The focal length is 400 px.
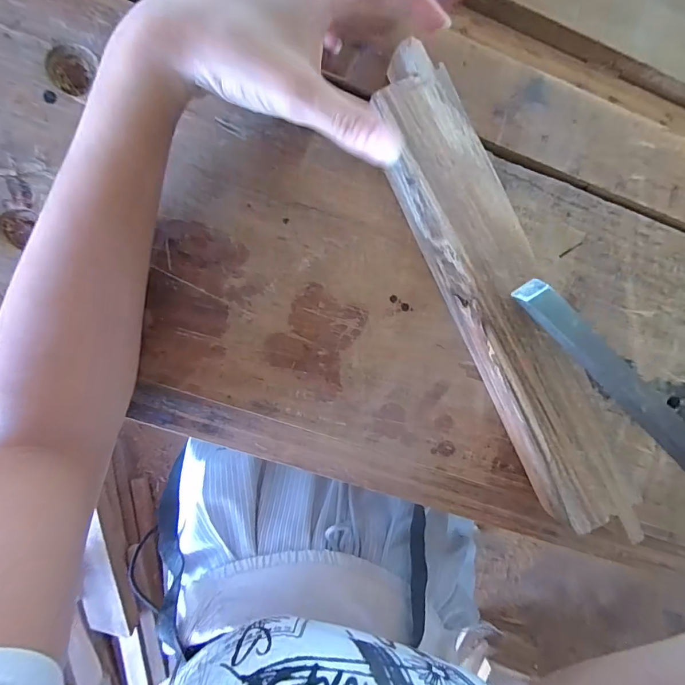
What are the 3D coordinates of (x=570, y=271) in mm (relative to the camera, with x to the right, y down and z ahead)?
(151, -47, 266)

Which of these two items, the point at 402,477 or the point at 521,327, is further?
the point at 402,477

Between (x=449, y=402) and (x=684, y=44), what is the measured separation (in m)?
0.282

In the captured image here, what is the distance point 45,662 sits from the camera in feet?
0.495

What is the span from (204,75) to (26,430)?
178 millimetres

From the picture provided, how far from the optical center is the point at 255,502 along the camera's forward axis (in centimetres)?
39.2

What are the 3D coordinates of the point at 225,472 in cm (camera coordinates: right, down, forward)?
(-11.7, 13.1, 40.1)

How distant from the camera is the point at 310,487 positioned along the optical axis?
40.7 cm

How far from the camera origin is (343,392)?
0.254 meters

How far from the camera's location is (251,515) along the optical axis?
38.3 centimetres

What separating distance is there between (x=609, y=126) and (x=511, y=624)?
135.9cm

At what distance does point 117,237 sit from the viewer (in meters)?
0.186

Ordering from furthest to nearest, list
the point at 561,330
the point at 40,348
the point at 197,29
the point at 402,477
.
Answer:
1. the point at 402,477
2. the point at 561,330
3. the point at 40,348
4. the point at 197,29

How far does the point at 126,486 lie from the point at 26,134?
0.993m

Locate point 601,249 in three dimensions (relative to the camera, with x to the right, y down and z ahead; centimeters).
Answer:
(17.2, -6.2, 26.6)

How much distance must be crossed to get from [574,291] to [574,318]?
6.6 centimetres

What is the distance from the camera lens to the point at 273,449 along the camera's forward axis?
270 millimetres

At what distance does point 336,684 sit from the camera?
20.4cm

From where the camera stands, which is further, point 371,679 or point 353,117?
point 371,679

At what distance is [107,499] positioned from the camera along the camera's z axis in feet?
3.203

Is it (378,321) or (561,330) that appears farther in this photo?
(378,321)

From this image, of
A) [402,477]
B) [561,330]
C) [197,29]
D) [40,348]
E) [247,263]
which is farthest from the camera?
[402,477]

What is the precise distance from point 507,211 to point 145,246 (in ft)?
0.641
